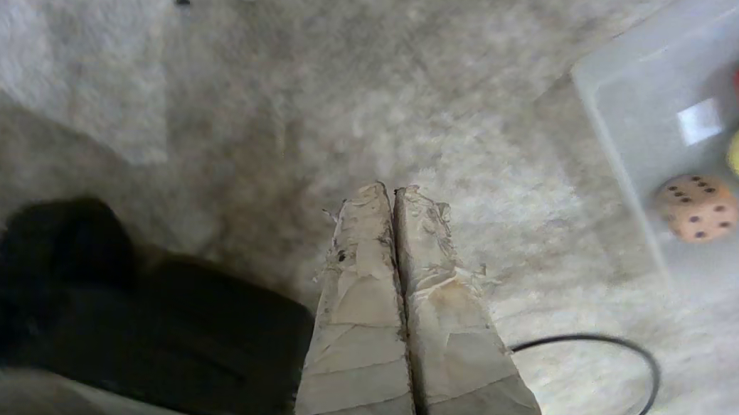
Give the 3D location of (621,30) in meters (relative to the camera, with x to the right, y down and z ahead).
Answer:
(0.213, -0.149, 0.400)

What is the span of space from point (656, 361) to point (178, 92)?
679mm

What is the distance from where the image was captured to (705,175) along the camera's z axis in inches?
18.05

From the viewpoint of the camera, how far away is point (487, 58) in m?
0.412

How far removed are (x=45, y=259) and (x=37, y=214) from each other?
0.065m

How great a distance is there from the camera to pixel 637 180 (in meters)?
0.474

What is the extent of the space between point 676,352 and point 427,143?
1.524 feet

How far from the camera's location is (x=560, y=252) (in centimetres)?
52.3

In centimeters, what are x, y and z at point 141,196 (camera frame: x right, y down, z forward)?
(-24.6, -1.2, 48.7)

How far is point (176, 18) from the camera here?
394 mm

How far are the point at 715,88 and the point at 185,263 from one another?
1.857 ft

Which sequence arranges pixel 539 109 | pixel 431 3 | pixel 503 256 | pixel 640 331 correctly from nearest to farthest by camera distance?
pixel 431 3
pixel 539 109
pixel 503 256
pixel 640 331

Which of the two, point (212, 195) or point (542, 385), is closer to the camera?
point (212, 195)

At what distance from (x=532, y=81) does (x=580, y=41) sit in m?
0.048

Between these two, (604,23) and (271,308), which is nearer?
(604,23)

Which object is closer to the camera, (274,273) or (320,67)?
(320,67)

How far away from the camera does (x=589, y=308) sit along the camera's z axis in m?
0.568

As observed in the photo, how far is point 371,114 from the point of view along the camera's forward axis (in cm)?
43.9

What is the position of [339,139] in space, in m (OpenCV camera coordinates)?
(-0.030, -0.066, 0.452)

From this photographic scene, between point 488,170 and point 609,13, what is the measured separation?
165 millimetres

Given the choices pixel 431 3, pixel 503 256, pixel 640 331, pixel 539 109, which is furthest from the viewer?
pixel 640 331

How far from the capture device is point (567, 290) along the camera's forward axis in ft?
1.814

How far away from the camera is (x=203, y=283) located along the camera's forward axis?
1.708 feet
